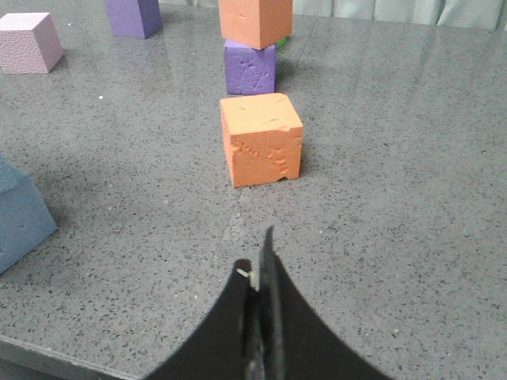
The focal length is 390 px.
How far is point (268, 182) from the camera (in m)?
0.360
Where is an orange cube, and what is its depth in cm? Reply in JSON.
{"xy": [256, 24], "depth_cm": 42.0}
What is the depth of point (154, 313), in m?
0.266
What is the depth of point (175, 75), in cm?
52.7
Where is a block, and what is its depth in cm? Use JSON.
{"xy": [261, 124], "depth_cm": 32.8}
